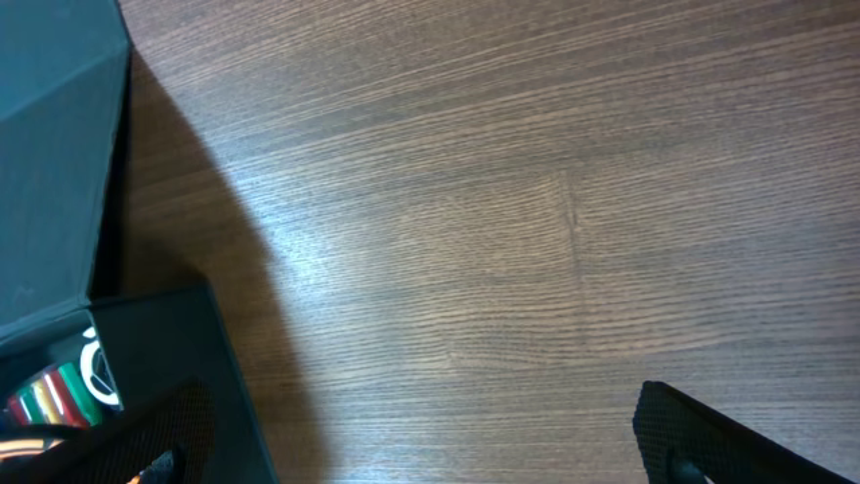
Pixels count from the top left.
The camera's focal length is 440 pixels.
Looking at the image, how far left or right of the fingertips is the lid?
Roughly 253 mm to the left.
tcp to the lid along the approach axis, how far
The lid is 256 mm ahead.
